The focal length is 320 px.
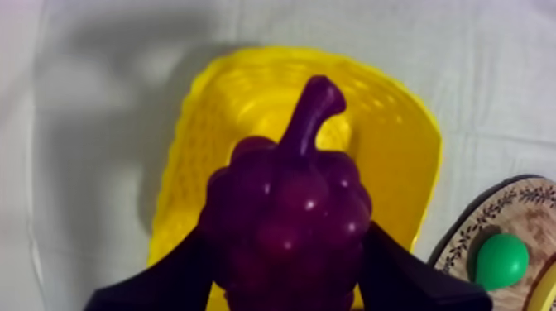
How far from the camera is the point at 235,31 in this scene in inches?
12.35

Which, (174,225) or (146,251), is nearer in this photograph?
(174,225)

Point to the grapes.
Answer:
(285,216)

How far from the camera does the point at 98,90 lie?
31.5 cm

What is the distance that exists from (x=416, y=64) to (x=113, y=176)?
0.36 metres

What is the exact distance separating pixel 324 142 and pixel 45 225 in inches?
14.38

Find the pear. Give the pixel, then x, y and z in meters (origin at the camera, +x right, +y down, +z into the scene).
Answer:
(502, 260), at (0.261, 0.118, 0.290)

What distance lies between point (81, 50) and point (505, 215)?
0.56 meters

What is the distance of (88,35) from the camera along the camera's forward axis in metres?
0.31

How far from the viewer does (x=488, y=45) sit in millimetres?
319

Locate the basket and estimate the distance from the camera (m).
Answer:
(398, 141), 0.258 m

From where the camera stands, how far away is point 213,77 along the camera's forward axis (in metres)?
0.21

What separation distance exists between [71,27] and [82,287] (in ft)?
1.08

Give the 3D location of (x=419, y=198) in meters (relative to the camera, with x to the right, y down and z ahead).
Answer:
(0.108, 0.031, 0.225)

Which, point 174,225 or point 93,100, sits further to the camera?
point 93,100

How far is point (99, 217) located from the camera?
329 mm

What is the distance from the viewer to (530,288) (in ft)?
1.16

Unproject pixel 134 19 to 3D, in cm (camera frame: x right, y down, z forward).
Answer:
(-16.1, -15.6, 30.9)

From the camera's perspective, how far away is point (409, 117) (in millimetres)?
236

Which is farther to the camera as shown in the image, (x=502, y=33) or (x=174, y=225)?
(x=502, y=33)
